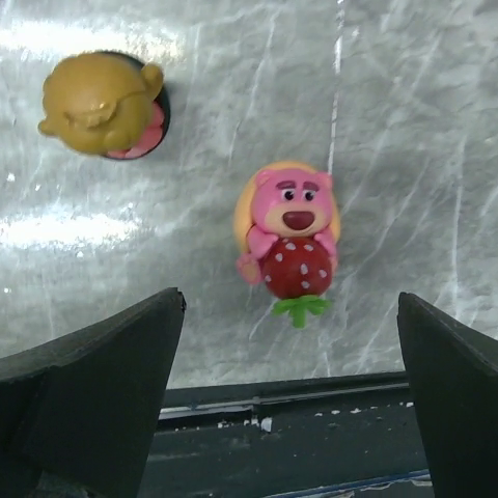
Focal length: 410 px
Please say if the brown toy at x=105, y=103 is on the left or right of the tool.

Easy: left.

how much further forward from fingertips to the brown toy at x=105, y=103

Looks like 0.039 m.

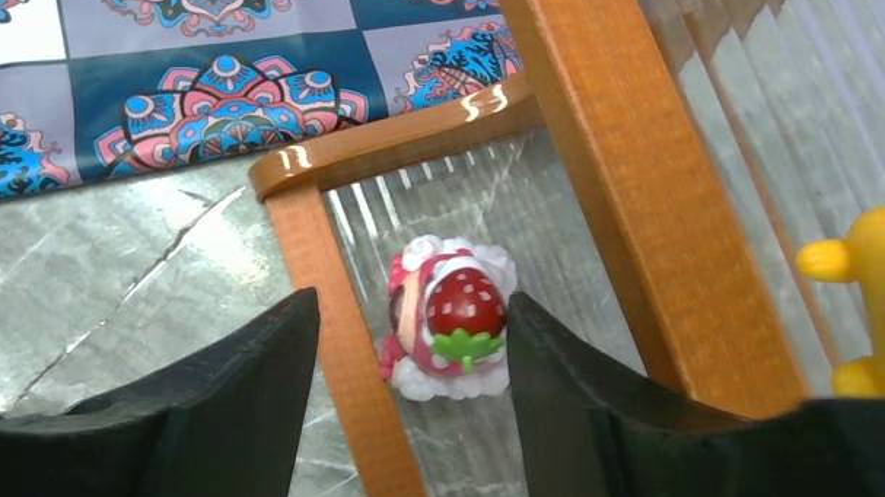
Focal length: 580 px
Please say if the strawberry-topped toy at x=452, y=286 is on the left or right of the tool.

Easy: right.

